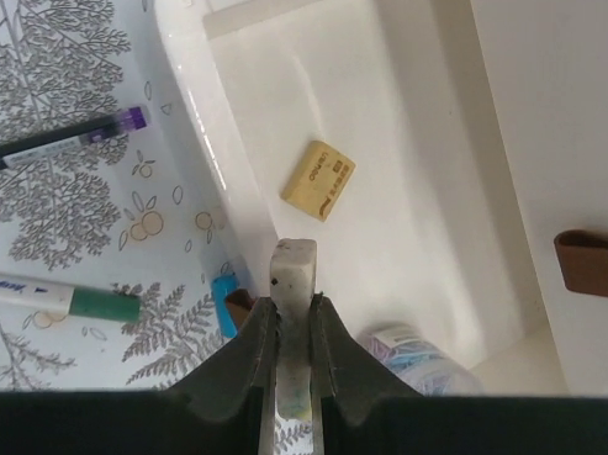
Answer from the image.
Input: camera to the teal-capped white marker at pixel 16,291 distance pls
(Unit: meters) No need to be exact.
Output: 0.21 m from the camera.
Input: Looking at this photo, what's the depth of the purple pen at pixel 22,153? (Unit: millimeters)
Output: About 196 mm.
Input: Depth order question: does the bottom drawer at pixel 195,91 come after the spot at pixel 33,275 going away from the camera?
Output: no
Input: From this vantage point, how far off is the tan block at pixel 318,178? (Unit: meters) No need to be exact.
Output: 0.23 m from the camera.
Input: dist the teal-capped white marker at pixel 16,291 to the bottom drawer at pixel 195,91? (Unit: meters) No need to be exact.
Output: About 0.13 m.
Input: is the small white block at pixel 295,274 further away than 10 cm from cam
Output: yes
